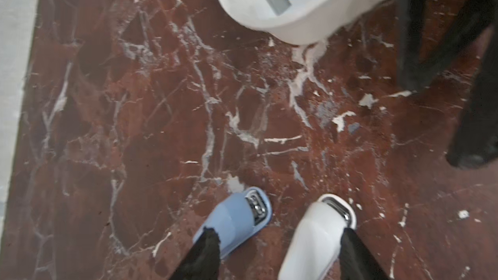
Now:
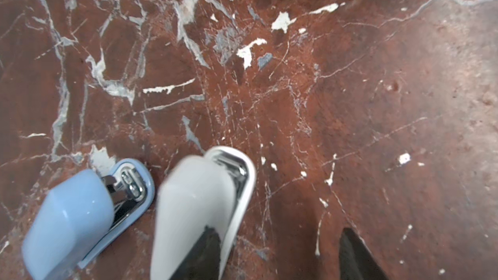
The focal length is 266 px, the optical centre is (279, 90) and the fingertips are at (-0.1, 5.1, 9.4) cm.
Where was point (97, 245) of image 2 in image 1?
[235, 245]
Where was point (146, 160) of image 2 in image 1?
[265, 189]
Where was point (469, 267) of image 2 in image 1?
out of view
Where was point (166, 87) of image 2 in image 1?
[281, 139]
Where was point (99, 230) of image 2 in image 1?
[244, 233]
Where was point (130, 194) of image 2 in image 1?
[256, 212]
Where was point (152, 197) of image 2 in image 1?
[270, 217]
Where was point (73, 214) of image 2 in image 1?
[235, 222]
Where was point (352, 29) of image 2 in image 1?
[422, 111]
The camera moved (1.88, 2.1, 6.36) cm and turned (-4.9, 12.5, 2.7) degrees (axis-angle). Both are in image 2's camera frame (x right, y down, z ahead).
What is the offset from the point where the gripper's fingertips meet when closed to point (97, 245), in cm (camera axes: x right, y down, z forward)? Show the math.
In image 1: (235, 245)
Lens distortion: small
Corrected for the turn = (235, 245) rotated by (4.9, -12.5, -2.7) degrees = (183, 227)
Shift in x = 183 - 97 = 86 px
Pixels from centre = 183 - 279 = -96 px
Depth = (focal length * move right - pixels from centre * move ahead) / shift = (266 * 1.88 - (-96) * 6.36) / 86 = (500.08 - (-610.56)) / 86 = 1110.64 / 86 = 12.9 cm
Right of the camera ≈ -8.9 cm
Down from the camera ≈ 7.0 cm
From the fingertips = (right, down, depth) - fingertips = (-8.9, 7.0, 12.9) - (-0.1, 5.1, 9.4) = (-8.8, 1.9, 3.5) cm
Between the fingers? no
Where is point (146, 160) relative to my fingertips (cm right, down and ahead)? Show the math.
In image 1: (265, 189)
Lens distortion: small
Corrected for the turn = (265, 189) rotated by (4.9, -12.5, -2.7) degrees = (211, 169)
Shift in x = 211 - 146 = 65 px
Pixels from centre = 211 - 279 = -68 px
Depth = (focal length * move right - pixels from centre * move ahead) / shift = (266 * 1.88 - (-68) * 6.36) / 65 = (500.08 - (-432.48)) / 65 = 932.56 / 65 = 14.3 cm
Right of the camera ≈ -7.2 cm
Down from the camera ≈ 3.5 cm
From the fingertips = (right, down, depth) - fingertips = (-7.2, 3.5, 14.3) - (-0.1, 5.1, 9.4) = (-7.1, -1.6, 4.9) cm
Between the fingers? no
